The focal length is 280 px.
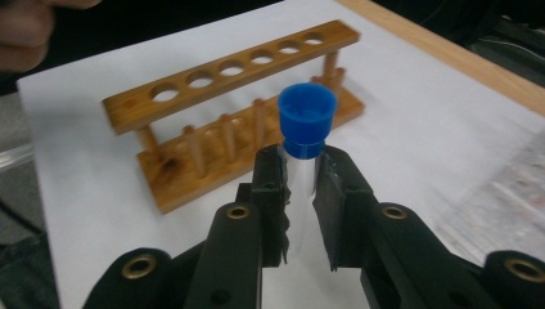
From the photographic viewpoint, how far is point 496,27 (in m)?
1.67

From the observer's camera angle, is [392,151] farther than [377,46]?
No

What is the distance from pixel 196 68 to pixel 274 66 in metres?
0.07

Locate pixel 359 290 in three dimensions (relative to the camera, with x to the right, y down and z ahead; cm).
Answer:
(6.5, 10.2, 20.8)

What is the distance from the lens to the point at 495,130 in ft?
1.02

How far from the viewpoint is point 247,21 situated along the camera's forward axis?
0.46 metres

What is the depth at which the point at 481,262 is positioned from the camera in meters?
0.22

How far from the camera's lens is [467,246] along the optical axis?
0.22 metres

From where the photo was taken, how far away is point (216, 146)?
27.6cm

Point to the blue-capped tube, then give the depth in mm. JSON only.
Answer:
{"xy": [302, 138], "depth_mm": 69}

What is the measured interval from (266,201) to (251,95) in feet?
0.94

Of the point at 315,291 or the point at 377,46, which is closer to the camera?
the point at 315,291

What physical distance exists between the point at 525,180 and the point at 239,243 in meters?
0.22

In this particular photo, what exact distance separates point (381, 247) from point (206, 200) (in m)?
0.21

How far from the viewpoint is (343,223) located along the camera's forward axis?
75 millimetres

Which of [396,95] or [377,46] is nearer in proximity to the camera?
[396,95]

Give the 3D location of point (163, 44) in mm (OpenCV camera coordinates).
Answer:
(-161, -163, 415)

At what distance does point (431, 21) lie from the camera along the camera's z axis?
1.35 m
